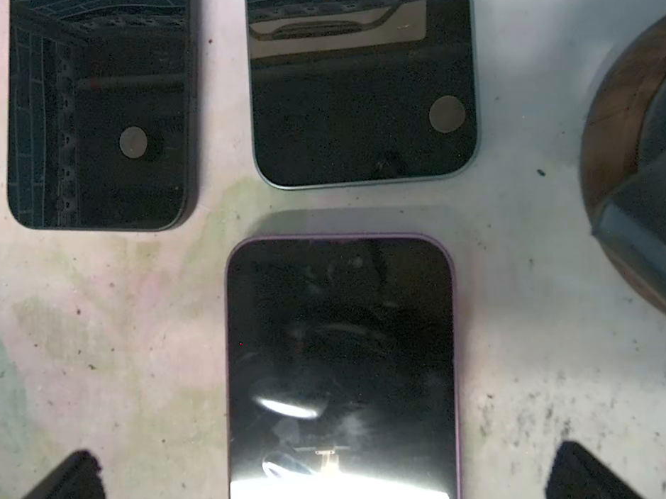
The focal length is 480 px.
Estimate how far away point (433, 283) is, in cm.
14.1
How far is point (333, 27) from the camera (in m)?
0.15
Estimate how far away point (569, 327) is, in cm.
14.3
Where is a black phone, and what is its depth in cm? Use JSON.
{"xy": [341, 430], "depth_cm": 14.7}
